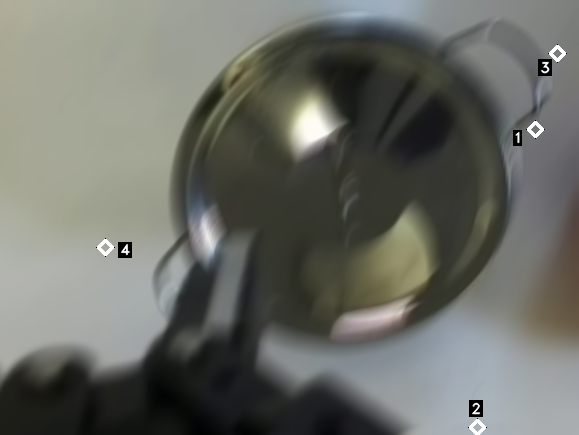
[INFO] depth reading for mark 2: 33 cm
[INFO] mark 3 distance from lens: 28 cm
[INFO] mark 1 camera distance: 29 cm
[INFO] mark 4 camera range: 31 cm
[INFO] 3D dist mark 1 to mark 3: 3 cm
